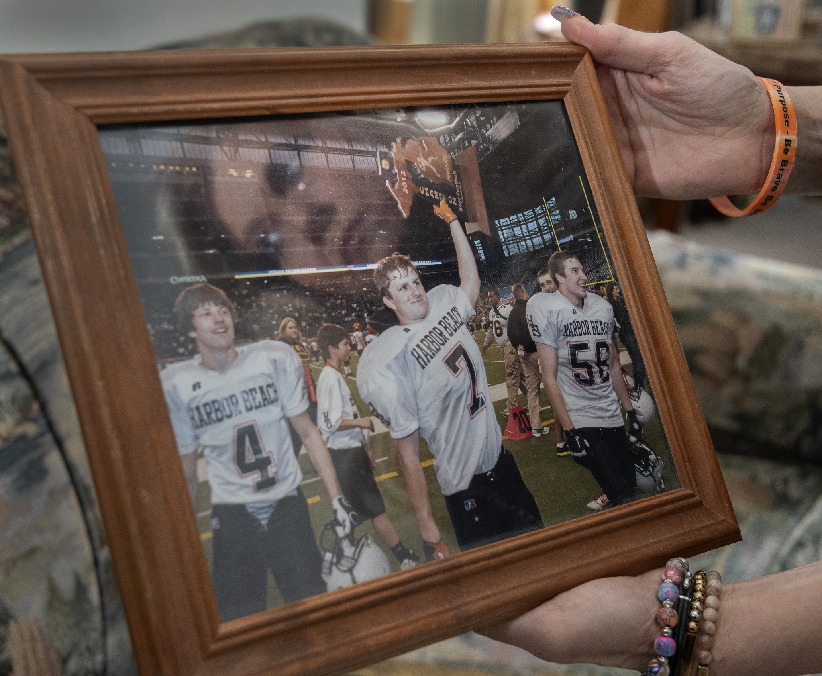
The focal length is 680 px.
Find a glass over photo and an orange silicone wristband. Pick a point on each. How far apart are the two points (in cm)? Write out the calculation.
Glass over photo: pixel (383, 339), depth ≈ 25.9 cm
Orange silicone wristband: pixel (779, 154), depth ≈ 34.2 cm
Difference across the image ≈ 21.6 cm
Depth difference = 34.2 - 25.9 = 8.3 cm
Distance = √(difference across the image² + depth difference²) = √(21.6² + 8.3²) = 23.1 cm
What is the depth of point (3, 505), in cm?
25.9
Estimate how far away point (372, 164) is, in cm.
27.1
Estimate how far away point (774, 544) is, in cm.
41.7
